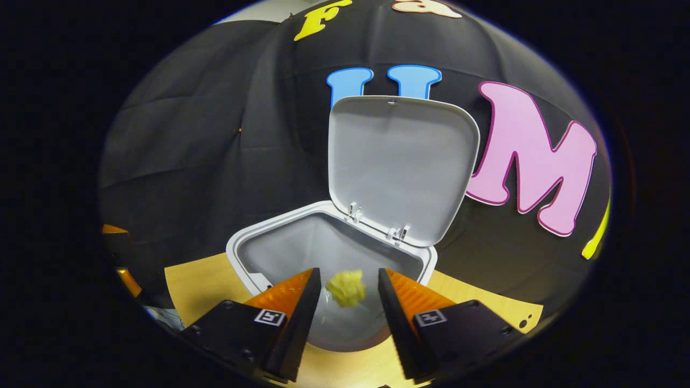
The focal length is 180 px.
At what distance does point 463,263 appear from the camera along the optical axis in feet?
1.259

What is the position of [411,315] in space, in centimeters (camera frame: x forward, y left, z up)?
(6.7, -3.6, -7.5)

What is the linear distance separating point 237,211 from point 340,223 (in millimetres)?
586

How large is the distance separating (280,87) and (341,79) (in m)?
0.223

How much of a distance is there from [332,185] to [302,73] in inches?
15.37

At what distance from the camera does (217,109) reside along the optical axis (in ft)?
1.377

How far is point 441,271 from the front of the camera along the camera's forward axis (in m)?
0.456

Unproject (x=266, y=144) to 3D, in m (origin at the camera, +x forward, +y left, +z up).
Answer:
(0.508, 0.257, 0.185)

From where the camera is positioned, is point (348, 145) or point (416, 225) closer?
point (416, 225)

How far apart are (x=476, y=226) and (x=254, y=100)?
0.751 m

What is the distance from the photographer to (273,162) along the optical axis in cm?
53.0

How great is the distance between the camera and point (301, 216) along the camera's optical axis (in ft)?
0.870

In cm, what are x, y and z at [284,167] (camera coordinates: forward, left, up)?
(53.0, 19.5, 9.8)

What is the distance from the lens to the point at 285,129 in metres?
0.498

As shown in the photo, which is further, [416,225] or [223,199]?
[223,199]

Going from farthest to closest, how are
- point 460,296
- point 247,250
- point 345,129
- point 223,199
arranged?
point 223,199
point 460,296
point 345,129
point 247,250

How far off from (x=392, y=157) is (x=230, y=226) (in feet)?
2.669

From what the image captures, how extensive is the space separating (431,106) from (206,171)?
0.774m

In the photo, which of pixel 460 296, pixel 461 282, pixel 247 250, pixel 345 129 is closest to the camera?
pixel 247 250

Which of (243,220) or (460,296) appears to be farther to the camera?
(243,220)

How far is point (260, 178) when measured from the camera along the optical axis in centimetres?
55.9

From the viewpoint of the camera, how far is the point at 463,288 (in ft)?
1.239

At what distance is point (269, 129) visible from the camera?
488 mm
